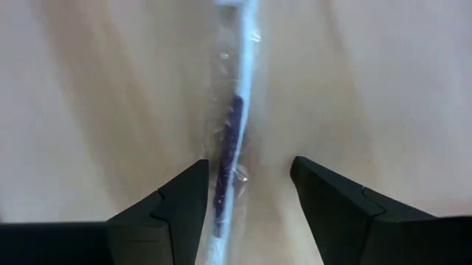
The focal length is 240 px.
<question>hand lined up w/ the handle at x=220, y=183 to within 3 cm?
(a) No
(b) Yes</question>
<answer>(b) Yes</answer>
